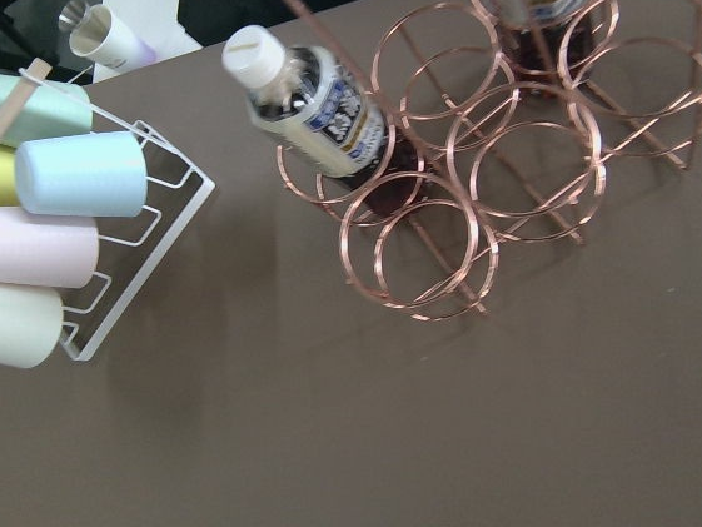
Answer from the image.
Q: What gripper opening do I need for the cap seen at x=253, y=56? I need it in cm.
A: It's about 3.2 cm across.
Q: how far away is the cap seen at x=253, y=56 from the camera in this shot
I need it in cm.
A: Somewhere near 30.8 cm.
